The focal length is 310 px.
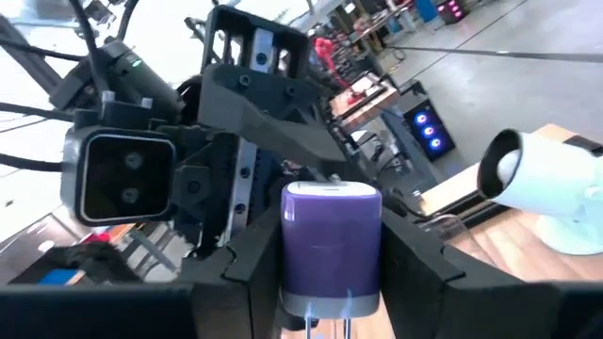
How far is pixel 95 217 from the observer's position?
148 mm

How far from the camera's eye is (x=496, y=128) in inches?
92.18

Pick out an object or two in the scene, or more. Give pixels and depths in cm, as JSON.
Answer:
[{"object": "purple block", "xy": [332, 239], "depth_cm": 8.4}]

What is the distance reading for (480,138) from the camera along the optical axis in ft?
7.791

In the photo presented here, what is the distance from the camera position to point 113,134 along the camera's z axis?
15.1cm

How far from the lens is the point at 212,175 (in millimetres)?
168

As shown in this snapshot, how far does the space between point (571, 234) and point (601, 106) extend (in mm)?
2027

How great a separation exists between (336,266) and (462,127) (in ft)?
9.816

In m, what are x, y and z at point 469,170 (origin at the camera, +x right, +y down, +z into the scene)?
(0.411, 0.006, 0.738)

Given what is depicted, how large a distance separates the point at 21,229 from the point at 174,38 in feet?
9.856

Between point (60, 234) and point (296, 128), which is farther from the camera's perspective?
point (60, 234)

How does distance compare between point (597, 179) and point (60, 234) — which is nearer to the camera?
point (597, 179)

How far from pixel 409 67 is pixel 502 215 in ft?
15.503

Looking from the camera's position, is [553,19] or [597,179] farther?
[553,19]

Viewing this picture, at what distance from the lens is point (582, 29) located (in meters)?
2.684

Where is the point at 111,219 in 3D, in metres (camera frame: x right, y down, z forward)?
(-0.095, 0.026, 0.153)

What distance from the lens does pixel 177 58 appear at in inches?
153.66

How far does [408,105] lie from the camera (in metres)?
2.524
